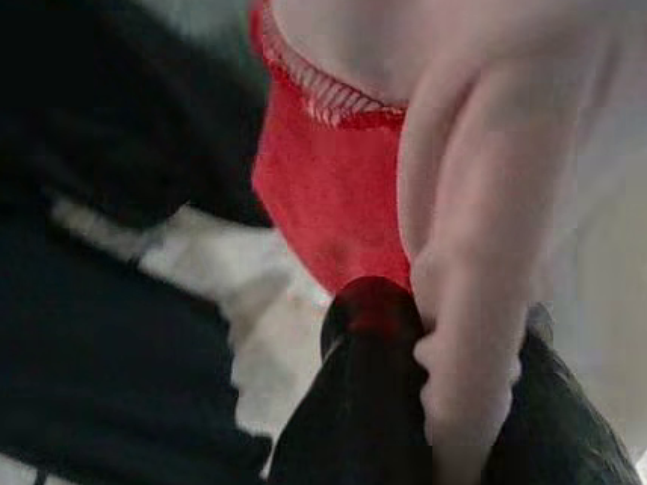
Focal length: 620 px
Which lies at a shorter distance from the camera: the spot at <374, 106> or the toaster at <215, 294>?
no toaster in this image
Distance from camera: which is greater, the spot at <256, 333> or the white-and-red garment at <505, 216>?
spot at <256, 333>
